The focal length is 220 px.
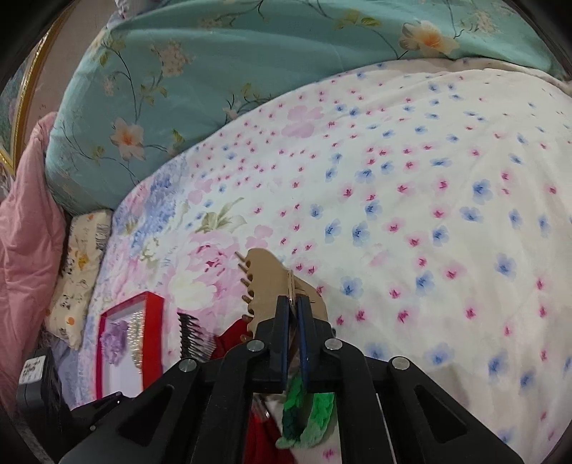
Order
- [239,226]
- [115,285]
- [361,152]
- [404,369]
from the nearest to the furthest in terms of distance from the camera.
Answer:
1. [404,369]
2. [361,152]
3. [239,226]
4. [115,285]

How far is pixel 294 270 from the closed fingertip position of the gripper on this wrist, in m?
0.06

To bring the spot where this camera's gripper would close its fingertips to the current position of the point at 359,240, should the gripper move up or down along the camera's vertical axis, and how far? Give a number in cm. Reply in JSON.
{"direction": "up", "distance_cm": 3.9}

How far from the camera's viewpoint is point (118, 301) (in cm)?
32.2

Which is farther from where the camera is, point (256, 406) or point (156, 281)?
point (156, 281)

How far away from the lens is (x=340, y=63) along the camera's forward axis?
0.789 ft

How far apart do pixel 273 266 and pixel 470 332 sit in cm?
13.7

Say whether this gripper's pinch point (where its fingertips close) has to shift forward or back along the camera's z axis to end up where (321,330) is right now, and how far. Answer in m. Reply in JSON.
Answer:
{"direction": "back", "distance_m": 0.038}

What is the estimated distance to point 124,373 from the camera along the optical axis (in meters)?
0.23

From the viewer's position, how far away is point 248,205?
267 mm

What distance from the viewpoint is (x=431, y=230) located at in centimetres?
13.1

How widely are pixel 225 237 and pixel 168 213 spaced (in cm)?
17.3

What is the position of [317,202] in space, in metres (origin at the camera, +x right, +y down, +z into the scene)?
(0.027, -0.040, 0.209)

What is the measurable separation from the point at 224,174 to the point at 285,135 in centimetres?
10.7

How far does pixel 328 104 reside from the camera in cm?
25.6

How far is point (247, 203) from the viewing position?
0.882 ft

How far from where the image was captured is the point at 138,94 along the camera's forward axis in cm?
24.6

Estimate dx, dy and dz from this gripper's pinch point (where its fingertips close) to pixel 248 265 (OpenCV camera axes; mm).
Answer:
(-33, -20, 39)

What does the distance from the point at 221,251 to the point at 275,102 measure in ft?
0.78

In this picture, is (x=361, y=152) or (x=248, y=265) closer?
(x=248, y=265)

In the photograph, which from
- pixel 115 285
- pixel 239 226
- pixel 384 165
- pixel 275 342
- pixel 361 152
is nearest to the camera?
pixel 275 342

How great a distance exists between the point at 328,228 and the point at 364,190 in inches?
1.84

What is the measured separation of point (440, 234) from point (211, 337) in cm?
20.8

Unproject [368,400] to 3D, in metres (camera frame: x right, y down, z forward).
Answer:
(0.023, 0.046, 0.050)

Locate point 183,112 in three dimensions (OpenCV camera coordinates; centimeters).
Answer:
(-18.6, -22.9, 29.6)

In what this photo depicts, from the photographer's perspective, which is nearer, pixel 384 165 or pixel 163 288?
pixel 384 165

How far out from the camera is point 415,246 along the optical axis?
0.14 metres
